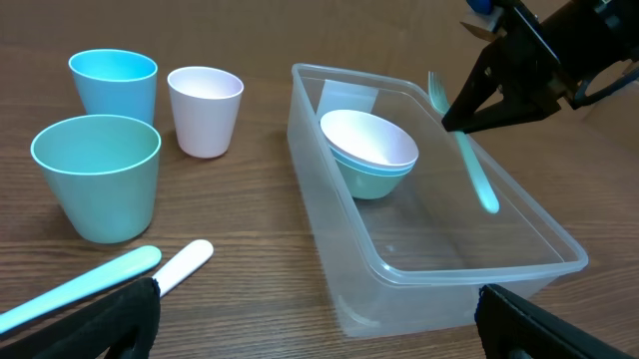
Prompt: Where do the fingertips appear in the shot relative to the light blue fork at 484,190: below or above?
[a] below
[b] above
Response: a

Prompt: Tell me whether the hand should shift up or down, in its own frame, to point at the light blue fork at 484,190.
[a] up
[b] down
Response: b

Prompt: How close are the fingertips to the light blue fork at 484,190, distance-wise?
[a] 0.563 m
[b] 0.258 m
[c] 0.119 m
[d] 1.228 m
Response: b

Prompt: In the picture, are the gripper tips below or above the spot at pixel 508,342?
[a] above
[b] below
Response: a

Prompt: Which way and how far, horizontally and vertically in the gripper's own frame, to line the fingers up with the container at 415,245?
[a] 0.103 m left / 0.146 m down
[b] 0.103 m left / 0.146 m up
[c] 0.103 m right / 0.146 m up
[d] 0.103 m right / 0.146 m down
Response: d

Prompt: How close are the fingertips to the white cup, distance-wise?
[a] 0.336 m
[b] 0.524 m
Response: a

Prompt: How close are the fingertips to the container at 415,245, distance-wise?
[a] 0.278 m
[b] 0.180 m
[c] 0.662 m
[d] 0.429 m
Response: a

